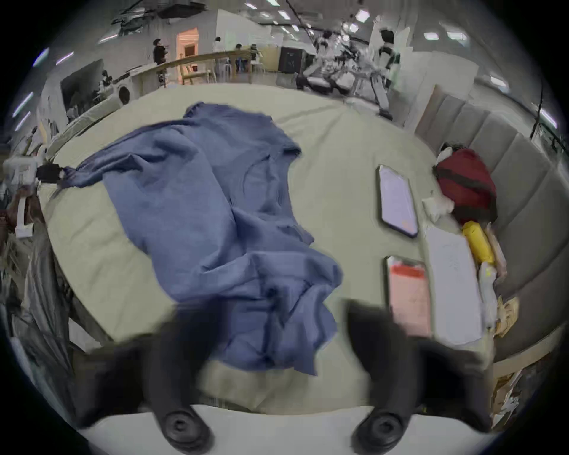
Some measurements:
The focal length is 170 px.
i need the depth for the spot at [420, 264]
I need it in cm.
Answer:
roughly 18.2 cm
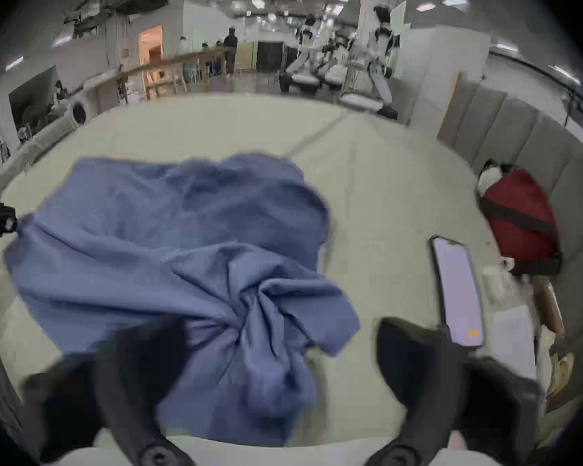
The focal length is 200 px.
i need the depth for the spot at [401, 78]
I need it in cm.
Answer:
roughly 216.2 cm
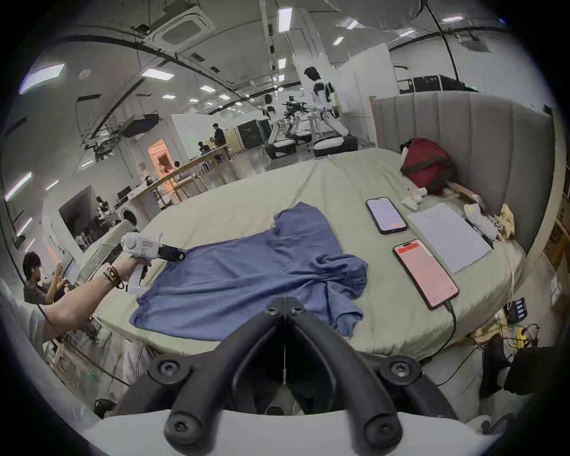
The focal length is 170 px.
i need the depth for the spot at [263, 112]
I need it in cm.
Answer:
roughly 322.1 cm
